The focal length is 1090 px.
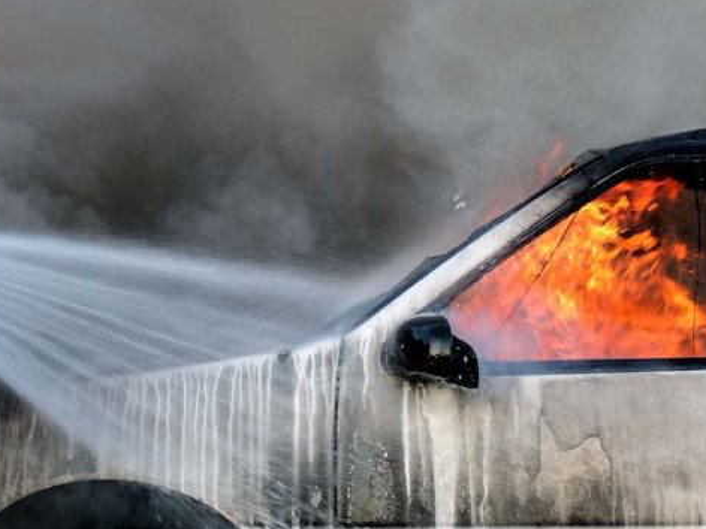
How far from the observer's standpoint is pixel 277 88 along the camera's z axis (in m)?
8.96

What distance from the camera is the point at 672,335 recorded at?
3.14m

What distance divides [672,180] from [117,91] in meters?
6.15

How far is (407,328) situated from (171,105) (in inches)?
244

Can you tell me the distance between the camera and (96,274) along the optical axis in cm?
456

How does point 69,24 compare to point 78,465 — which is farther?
point 69,24

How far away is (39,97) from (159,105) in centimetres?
94

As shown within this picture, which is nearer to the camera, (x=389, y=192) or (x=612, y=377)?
(x=612, y=377)

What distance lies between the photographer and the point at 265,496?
3.06m

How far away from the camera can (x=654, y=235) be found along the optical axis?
3272mm

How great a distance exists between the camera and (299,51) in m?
9.19

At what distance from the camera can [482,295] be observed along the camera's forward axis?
124 inches

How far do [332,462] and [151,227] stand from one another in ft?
17.5

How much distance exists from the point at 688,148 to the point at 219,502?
5.61 feet

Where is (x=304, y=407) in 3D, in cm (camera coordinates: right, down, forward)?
(-14, 41, 307)

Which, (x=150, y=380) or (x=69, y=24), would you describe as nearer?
(x=150, y=380)

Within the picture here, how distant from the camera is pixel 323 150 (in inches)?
344

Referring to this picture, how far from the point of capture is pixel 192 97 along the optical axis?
8.82m

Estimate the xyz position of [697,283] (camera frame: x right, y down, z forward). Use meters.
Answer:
(0.99, 0.06, 3.22)

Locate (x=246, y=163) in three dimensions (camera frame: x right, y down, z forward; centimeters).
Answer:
(-83, -78, 840)

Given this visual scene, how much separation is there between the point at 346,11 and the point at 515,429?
692cm
